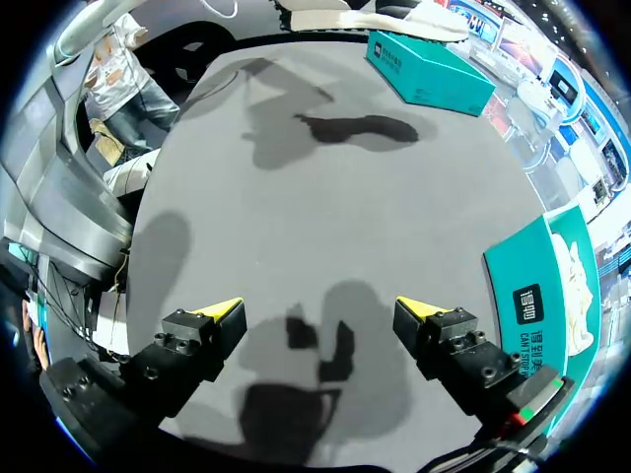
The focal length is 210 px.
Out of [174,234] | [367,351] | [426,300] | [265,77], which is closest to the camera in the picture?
[367,351]

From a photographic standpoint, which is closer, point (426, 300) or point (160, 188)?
point (426, 300)

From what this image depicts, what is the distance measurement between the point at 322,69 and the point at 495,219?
0.619m

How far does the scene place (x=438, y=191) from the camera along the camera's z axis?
0.322m

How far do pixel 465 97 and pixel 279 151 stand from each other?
1.777 ft

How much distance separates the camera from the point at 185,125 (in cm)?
39.6

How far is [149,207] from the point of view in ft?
0.976

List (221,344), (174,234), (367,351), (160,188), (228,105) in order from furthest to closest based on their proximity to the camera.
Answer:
1. (228,105)
2. (160,188)
3. (174,234)
4. (367,351)
5. (221,344)

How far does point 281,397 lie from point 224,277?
0.176 meters

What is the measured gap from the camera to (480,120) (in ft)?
1.494

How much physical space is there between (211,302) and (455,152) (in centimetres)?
53.7

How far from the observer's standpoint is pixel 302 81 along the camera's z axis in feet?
1.554

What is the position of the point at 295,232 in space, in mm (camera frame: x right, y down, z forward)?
(-34, 7, 285)

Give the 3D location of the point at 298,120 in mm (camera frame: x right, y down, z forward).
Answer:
(-44, -218, 389)

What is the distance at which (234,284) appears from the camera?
251mm

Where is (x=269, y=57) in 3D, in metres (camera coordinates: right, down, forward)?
(-0.190, -0.639, 0.580)

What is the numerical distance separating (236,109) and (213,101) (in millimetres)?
114

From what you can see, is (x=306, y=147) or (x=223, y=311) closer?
(x=223, y=311)

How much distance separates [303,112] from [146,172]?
2.278ft

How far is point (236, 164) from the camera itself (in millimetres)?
337

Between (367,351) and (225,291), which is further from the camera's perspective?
(225,291)

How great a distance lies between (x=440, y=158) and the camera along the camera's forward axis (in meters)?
0.359

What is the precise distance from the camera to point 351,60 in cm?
56.7
